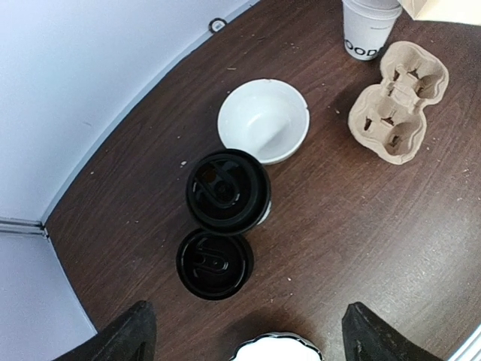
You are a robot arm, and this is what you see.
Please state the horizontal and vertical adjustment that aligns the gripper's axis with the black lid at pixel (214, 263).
The alignment correction needed for the black lid at pixel (214, 263) in the end effector's frame is 4.3 cm left and 12.3 cm down.
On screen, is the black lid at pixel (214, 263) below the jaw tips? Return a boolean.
False.
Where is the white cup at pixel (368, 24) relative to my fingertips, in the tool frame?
The TCP reaches the white cup at pixel (368, 24) after a tool-frame translation of 15.9 cm right, 17.8 cm up and 27.1 cm forward.
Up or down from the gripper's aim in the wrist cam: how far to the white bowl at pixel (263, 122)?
Nudge it 2.6 cm up.
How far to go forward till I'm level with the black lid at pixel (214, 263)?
The black lid at pixel (214, 263) is 17.4 cm ahead.
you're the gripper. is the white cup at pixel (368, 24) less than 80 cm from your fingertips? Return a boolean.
true
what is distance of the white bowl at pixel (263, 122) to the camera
Maybe 35.7 cm.
